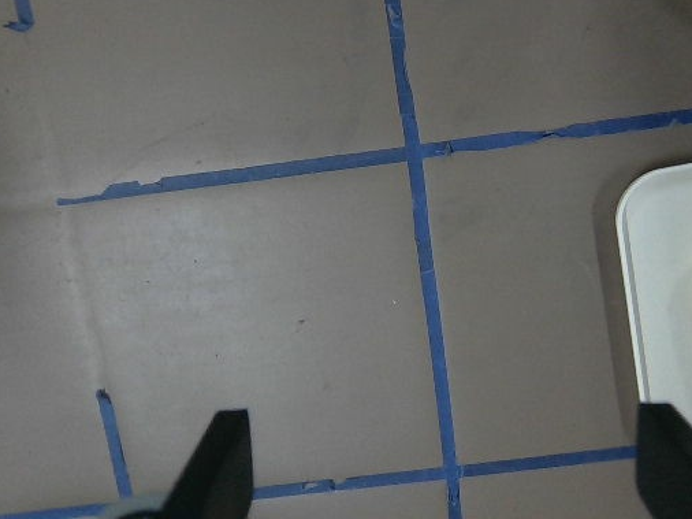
measured fingertip distance to the plate near (677, 211) (centimeters) ... 33
